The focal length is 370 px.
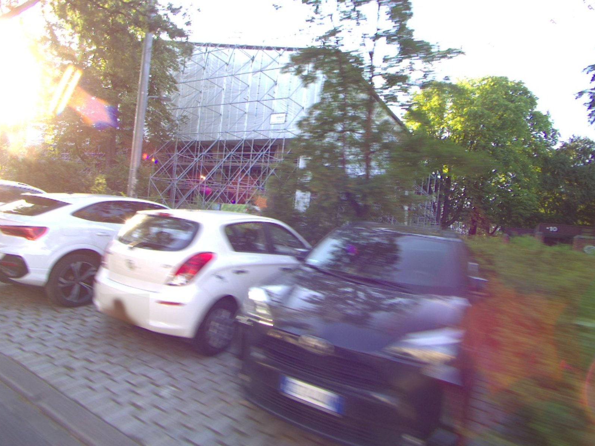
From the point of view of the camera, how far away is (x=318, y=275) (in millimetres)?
3264

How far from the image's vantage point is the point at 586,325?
324cm

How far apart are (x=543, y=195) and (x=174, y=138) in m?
40.6

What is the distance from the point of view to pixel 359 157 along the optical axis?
8.83 m

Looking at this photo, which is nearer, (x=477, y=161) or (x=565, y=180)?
(x=477, y=161)

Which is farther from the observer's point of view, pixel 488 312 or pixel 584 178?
pixel 584 178

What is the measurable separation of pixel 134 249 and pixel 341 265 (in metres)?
2.34

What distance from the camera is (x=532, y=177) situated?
129 ft

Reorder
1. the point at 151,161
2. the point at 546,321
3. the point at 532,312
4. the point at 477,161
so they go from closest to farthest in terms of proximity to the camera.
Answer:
the point at 546,321 → the point at 532,312 → the point at 477,161 → the point at 151,161

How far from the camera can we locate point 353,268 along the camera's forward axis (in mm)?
4446

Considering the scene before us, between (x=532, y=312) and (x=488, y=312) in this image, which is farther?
(x=488, y=312)

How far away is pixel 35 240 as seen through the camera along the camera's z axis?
461 centimetres

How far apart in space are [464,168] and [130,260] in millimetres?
5196

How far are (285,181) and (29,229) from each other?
18.3 ft

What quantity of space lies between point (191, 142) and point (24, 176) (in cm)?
1908

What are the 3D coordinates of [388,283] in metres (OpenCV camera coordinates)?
(0.76, 0.49, 3.09)

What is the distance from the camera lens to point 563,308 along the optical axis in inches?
153

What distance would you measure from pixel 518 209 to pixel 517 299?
129ft

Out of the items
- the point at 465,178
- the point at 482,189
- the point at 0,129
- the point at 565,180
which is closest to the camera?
the point at 465,178

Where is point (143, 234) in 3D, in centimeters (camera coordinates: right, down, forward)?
(-195, 14, 459)

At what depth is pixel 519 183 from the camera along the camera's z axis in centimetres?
3914

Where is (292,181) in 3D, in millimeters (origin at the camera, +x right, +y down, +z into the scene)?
(-128, -957, 8819)

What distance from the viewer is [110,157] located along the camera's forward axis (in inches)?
1141
